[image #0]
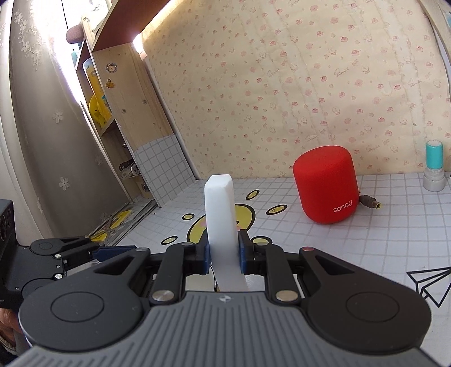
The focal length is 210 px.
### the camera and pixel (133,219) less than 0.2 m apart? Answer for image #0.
nope

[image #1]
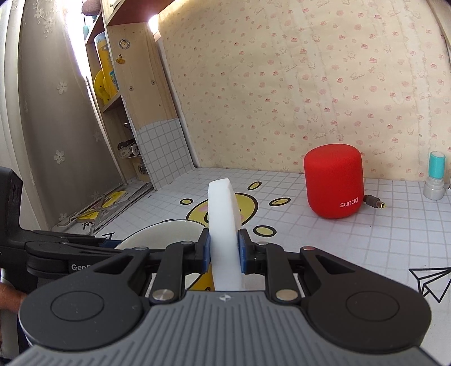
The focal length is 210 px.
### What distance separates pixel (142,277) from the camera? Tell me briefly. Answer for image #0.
That's 0.07 m.

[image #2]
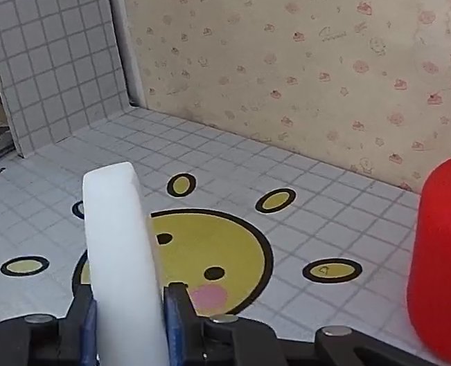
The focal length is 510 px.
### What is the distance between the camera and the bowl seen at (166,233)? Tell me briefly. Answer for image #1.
0.21 m, roughly.

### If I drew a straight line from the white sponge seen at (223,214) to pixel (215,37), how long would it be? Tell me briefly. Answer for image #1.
Estimated: 0.37 m.

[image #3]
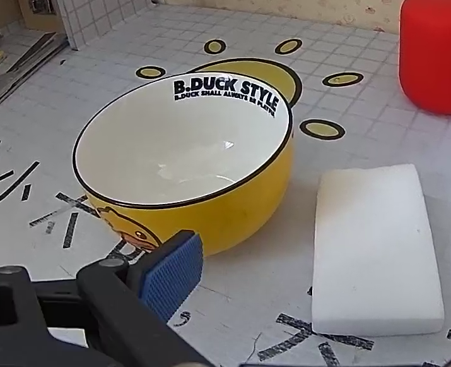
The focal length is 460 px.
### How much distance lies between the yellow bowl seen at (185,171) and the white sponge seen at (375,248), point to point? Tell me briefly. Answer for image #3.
roughly 0.12 m

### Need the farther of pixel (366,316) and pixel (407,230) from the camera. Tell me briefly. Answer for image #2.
Pixel (407,230) is deeper.

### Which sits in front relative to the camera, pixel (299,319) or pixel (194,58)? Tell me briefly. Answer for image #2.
Pixel (299,319), by the look of it.

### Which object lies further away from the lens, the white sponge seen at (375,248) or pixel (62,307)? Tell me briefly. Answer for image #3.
The white sponge seen at (375,248), it's more distant.

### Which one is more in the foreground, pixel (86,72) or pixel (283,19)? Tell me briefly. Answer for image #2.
I'd say pixel (283,19).

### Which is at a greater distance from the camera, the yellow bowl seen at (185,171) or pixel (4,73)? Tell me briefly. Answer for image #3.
It would be pixel (4,73).

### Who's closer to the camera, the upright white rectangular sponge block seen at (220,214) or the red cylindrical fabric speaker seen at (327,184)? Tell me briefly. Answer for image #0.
That would be the upright white rectangular sponge block.

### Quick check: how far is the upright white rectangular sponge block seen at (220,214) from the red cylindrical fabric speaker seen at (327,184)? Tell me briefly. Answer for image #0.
Close to 0.15 m.

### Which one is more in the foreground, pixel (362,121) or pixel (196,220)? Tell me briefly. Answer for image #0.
Pixel (362,121), it seems.

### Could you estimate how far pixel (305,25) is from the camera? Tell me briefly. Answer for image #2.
Pixel (305,25) sits about 0.36 m away.

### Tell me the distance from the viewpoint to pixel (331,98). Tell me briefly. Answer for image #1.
The depth is 0.28 m.

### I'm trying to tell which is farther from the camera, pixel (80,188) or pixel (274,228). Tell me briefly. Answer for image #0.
I think pixel (80,188).

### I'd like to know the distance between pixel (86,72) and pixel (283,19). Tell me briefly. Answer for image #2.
My estimate is 0.22 m.

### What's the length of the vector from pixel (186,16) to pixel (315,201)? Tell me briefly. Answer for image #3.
Roughly 0.36 m in a straight line.

